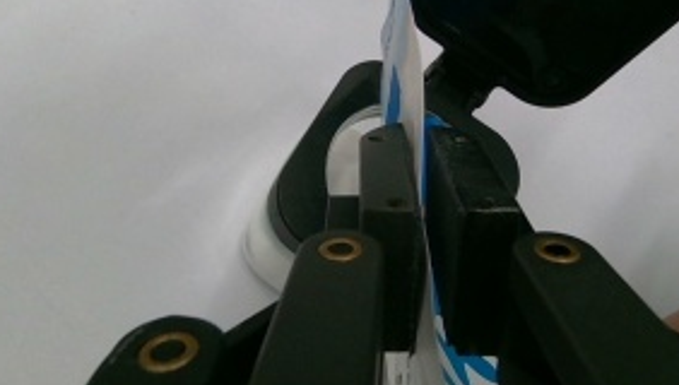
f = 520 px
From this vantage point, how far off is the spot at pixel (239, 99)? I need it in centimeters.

Estimated at 24.9 centimeters.

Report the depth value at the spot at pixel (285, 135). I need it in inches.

I'd say 9.9 inches.

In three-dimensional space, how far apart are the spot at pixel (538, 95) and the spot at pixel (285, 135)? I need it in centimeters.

Just about 12.0 centimeters.

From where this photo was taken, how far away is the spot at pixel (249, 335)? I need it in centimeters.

7.2 centimeters from the camera.

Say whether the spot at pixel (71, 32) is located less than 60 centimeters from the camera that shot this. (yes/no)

Yes.

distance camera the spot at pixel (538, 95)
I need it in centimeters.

It's roughly 17.7 centimeters from the lens.

